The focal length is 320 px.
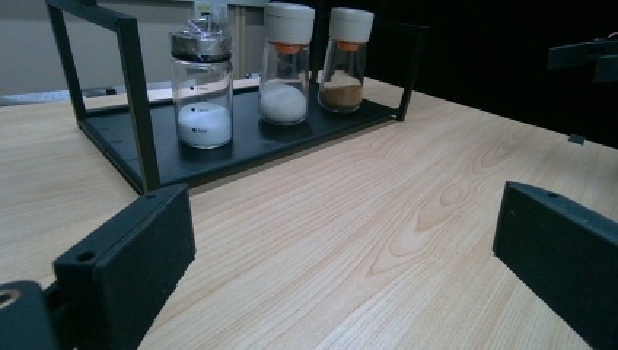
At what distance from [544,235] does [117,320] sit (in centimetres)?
11.3

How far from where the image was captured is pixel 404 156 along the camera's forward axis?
1.502 feet

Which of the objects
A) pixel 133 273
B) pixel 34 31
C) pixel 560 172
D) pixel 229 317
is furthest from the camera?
pixel 34 31

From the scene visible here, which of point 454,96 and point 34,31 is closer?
point 454,96

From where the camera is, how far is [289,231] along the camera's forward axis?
28.7 cm

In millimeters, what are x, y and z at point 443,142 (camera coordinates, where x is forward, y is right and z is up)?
(533, 227, 56)

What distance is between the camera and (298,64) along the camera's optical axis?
429 millimetres

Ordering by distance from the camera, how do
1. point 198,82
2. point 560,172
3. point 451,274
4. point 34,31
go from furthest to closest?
point 34,31 → point 560,172 → point 198,82 → point 451,274

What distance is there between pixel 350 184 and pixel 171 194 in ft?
0.982

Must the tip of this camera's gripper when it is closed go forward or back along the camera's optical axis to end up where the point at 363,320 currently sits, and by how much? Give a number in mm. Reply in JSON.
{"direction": "forward", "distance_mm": 100}

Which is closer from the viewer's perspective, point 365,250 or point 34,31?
point 365,250

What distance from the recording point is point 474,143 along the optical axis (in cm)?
54.1

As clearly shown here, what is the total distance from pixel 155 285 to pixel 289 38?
386 mm

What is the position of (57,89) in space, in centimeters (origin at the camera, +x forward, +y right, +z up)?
(139.7, -111.9, 38.2)

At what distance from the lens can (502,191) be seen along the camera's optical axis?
0.398 m

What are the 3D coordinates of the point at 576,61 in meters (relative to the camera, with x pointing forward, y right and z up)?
(0.491, 0.417, 0.177)

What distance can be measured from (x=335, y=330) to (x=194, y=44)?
29.4 cm

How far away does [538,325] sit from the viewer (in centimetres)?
22.3

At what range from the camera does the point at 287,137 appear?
43.0 centimetres

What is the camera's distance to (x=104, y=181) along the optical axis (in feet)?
1.051

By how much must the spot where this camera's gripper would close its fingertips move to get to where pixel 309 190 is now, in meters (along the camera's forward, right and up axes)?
(0.236, -0.009, -0.009)

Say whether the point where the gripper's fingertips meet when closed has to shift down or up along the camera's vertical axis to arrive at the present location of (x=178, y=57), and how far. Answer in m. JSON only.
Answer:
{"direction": "up", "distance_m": 0.132}

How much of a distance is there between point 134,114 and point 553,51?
0.597 meters

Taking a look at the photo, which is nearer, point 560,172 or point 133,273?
point 133,273

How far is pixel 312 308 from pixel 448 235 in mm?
162

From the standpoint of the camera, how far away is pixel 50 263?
0.224m

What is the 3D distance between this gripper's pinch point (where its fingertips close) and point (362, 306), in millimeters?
141
